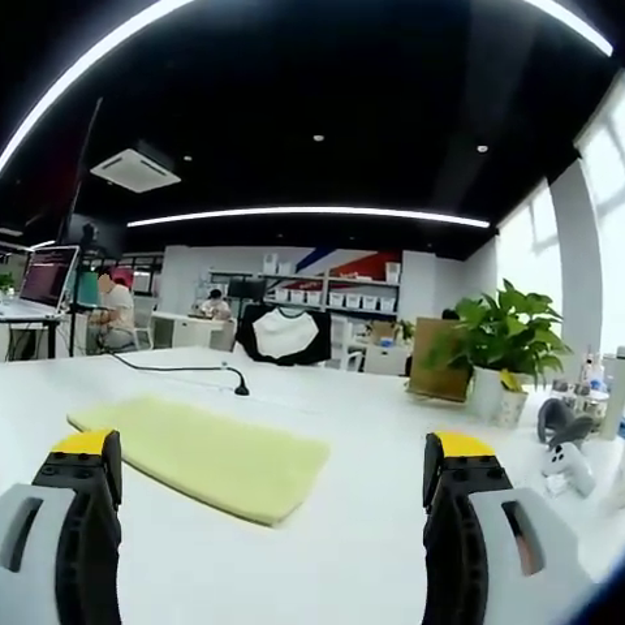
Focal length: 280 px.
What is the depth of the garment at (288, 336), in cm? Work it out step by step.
Real size ≈ 45.5 cm
Endpoints: (238, 331), (330, 342)
Size in pixels = sqrt((330 - 238)^2 + (342 - 331)^2) = 93 px
Depth = focal length * real size / size in pixels = 280 * 45.5 / 93 = 137.0 cm
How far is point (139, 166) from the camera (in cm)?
265.9
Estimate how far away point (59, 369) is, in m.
0.549
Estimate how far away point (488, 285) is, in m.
3.385
